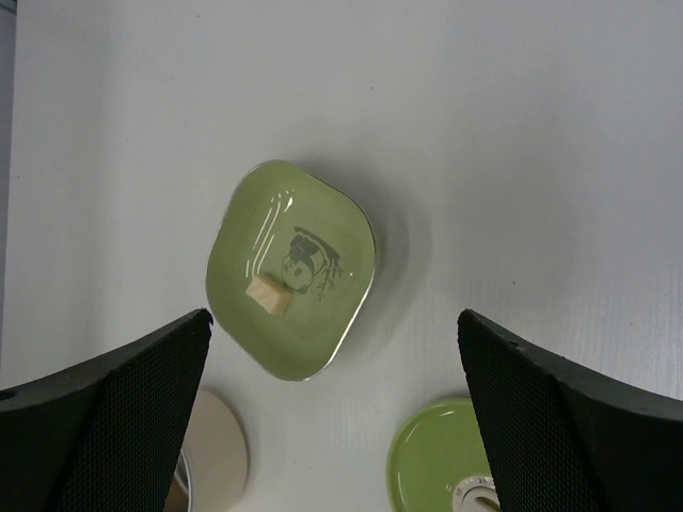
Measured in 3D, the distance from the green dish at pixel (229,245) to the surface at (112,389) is twenty-six centimetres.
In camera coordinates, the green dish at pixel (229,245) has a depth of thirty-four centimetres.
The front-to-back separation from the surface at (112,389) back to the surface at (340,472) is twenty-three centimetres.
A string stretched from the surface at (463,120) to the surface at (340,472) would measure twenty-six centimetres.
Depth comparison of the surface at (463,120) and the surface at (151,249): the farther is the surface at (151,249).
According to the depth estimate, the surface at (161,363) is eleven centimetres from the camera.
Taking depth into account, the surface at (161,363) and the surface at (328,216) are twenty-two centimetres apart.
